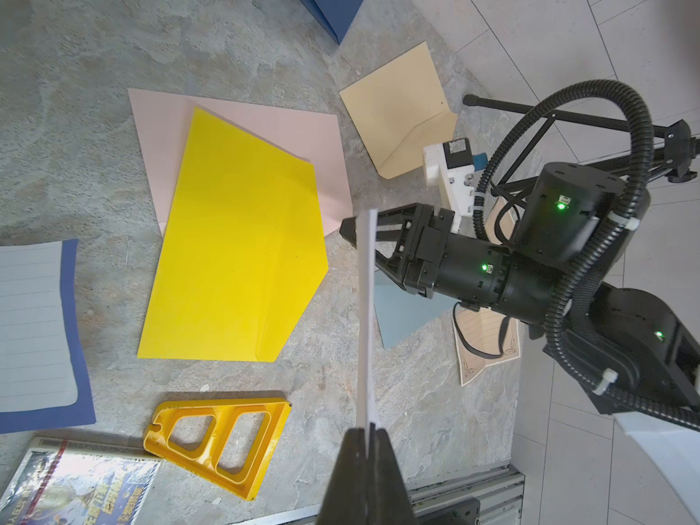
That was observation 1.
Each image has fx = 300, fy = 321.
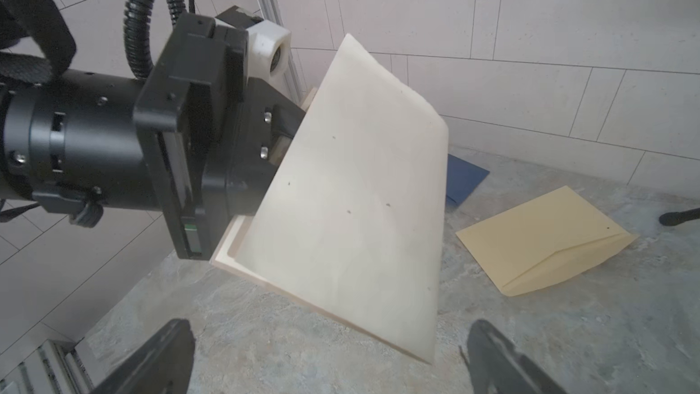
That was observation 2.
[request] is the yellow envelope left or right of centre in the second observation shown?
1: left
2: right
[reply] 2
